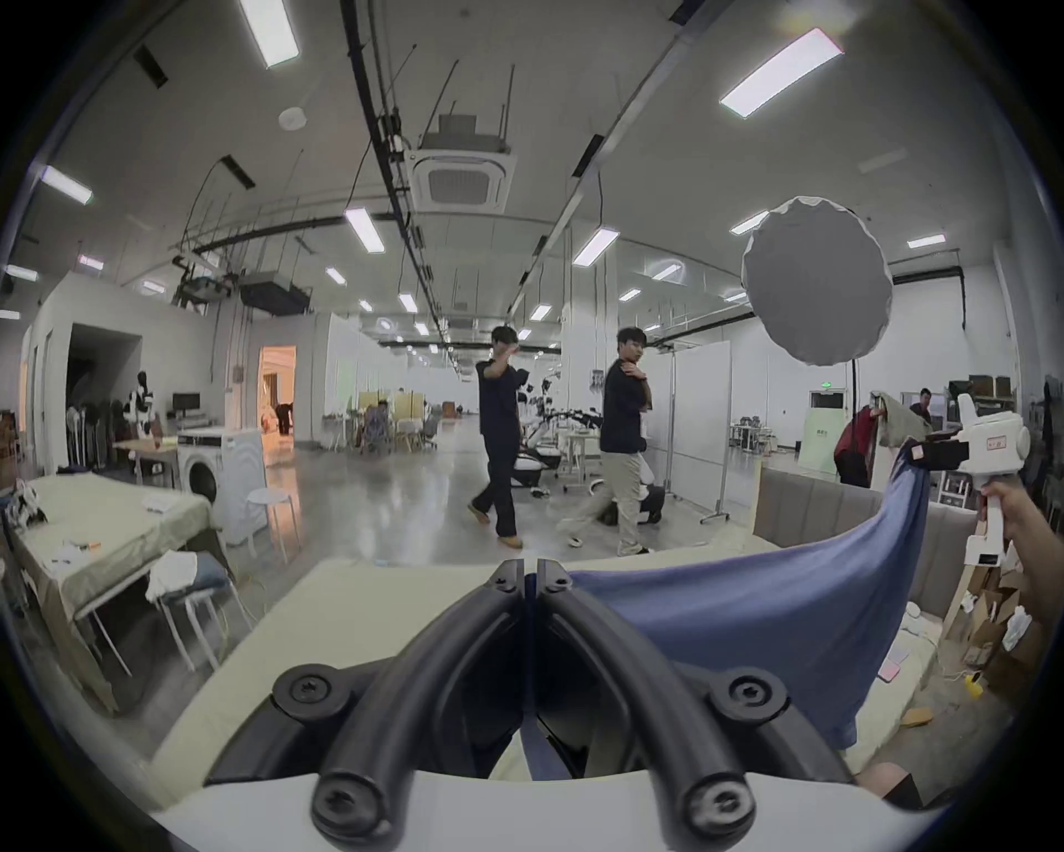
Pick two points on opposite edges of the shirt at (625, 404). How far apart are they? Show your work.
Real size ≈ 55.2 cm
Opposite edges: (621, 453), (628, 375)
Size in pixels = √((628 - 621)² + (453 - 375)²) = 78 px
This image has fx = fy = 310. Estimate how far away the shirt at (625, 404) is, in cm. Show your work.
Distance from the camera = focal length × real size / size in pixels = 310 × 55.2 / 78 = 219.4 cm
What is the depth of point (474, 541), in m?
2.44
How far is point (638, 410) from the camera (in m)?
2.18
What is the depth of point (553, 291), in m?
7.28
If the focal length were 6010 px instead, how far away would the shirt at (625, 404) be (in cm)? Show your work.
Distance from the camera = focal length × real size / size in pixels = 6010 × 55.2 / 78 = 4253.2 cm
